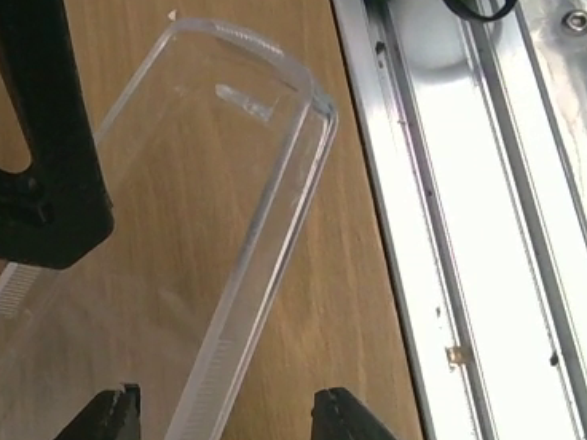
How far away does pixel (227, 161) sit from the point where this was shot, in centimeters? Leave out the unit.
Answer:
22.8
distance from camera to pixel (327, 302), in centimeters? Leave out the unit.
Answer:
21.5
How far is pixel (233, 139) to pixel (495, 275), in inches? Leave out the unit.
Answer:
4.0
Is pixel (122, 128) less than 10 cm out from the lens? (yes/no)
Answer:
No.
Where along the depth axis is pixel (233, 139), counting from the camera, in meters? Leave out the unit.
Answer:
0.229
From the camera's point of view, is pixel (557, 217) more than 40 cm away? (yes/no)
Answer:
No.
